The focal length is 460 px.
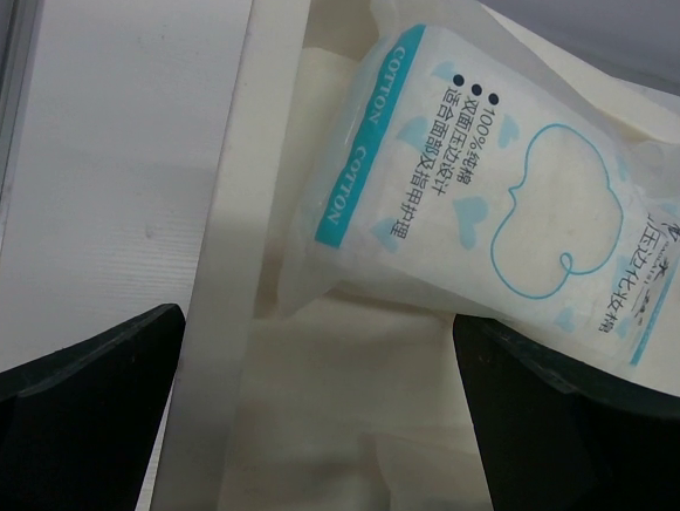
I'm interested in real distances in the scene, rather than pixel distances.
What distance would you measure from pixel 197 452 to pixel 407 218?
0.074 m

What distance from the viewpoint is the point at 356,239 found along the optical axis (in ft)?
0.369

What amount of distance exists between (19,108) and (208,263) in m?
0.347

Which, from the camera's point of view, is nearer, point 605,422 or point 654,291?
point 605,422

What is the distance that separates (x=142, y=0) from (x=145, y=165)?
0.466ft

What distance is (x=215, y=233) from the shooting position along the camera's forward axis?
0.109 meters

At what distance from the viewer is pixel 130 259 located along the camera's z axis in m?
0.360

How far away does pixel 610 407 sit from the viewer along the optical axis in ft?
0.217

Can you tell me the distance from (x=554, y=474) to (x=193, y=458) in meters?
0.076

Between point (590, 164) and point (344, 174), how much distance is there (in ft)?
0.238

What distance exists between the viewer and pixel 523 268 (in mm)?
123

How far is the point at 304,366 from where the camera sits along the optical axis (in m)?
0.149

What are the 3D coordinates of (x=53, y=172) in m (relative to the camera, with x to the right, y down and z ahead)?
(-0.222, -0.064, 0.351)

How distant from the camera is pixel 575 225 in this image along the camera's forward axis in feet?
0.421

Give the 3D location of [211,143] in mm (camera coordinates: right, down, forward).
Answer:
(-109, -95, 388)

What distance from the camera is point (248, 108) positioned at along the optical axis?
4.50 inches

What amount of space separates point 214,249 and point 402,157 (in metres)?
0.051

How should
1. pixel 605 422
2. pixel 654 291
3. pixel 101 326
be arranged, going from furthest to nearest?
pixel 101 326
pixel 654 291
pixel 605 422

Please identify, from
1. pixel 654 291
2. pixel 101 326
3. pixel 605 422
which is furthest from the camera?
pixel 101 326

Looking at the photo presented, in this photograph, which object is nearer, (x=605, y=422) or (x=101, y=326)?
(x=605, y=422)

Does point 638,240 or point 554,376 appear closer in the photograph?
point 554,376

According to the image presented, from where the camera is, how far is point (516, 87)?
4.82 inches

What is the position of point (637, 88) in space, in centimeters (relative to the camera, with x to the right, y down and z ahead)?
(35.1, -19.7, 54.1)
